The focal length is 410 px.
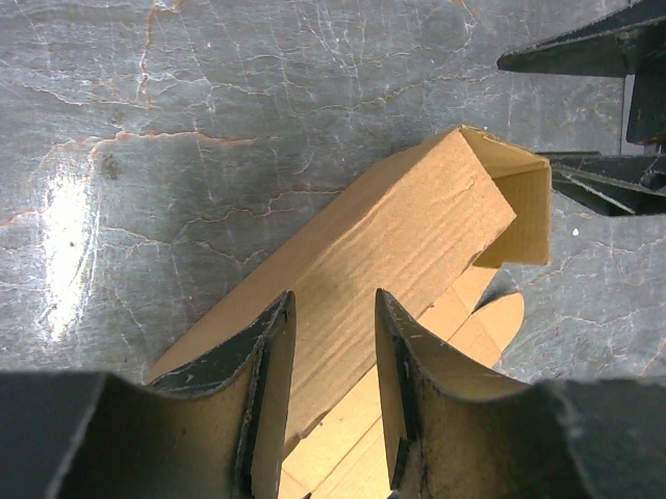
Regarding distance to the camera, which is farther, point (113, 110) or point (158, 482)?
point (113, 110)

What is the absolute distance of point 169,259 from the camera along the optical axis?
0.712ft

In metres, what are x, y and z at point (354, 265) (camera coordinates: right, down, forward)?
(0.006, 0.006, 0.162)

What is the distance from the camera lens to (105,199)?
0.658ft

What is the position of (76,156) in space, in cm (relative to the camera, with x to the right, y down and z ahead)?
(-12.6, -4.5, 19.3)

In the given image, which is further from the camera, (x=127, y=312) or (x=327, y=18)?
(x=327, y=18)

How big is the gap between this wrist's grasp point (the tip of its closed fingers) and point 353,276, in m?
0.018

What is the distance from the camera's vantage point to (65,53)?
0.185m

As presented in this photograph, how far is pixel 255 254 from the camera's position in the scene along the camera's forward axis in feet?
0.775

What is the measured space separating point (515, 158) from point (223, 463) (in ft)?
0.631

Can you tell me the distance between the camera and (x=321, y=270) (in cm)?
15.8

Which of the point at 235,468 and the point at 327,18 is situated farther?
the point at 327,18

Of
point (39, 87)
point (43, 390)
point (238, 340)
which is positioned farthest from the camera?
point (39, 87)

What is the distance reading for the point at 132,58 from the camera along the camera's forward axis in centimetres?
19.7

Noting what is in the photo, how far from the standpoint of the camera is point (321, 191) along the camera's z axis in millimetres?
248

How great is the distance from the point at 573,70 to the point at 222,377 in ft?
0.803

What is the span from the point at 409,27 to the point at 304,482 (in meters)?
0.305

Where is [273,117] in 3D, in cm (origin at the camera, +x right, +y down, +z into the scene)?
(-3.7, -7.5, 22.9)

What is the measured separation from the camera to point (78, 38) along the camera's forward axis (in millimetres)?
187

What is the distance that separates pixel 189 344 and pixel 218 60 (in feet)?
0.483

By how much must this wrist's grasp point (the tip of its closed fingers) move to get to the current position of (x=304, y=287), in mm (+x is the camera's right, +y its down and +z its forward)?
(-11, -5, 7)

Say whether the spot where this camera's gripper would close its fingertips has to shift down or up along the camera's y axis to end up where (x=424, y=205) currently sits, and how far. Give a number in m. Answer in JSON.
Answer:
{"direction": "up", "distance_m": 0.038}

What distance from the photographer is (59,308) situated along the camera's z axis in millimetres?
199

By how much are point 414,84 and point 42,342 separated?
0.256m

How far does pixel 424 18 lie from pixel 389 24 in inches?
1.05

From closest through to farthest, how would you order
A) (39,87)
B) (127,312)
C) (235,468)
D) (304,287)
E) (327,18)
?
(235,468), (304,287), (39,87), (127,312), (327,18)

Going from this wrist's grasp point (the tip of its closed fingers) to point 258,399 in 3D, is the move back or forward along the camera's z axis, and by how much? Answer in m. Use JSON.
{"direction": "back", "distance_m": 0.068}
